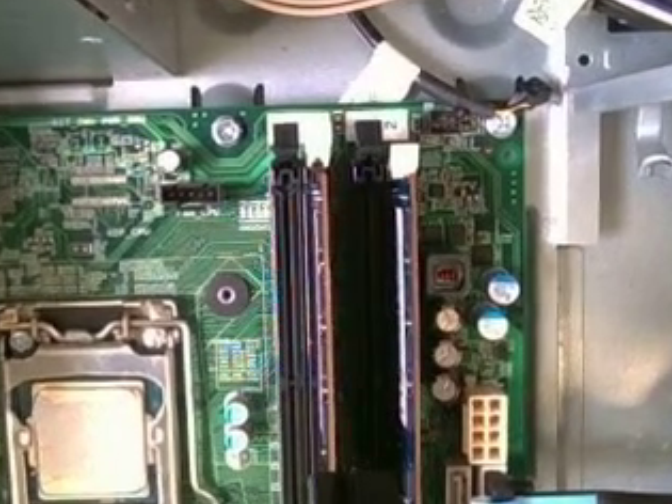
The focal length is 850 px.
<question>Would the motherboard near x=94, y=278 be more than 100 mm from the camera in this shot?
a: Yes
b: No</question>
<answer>a</answer>
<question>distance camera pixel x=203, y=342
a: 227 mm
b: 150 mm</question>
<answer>a</answer>
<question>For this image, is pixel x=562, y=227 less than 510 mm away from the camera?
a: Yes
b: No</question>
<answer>a</answer>
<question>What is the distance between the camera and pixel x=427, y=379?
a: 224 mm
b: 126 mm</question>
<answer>a</answer>
